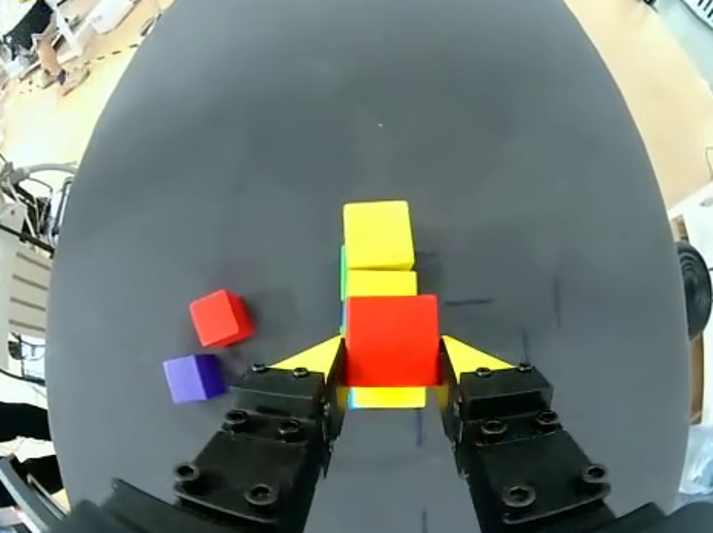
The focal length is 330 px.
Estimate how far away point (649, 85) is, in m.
1.59
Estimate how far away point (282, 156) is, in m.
0.25
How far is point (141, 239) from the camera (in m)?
0.21
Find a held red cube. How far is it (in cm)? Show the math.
Location: (391, 339)
Endpoints: (344, 340), (439, 340)
Span in pixels = 439 - 344 = 95 px
Real span ~ 3.1 cm
Depth = focal length * real span / span in pixels = 330 * 3.1 / 95 = 10.8 cm
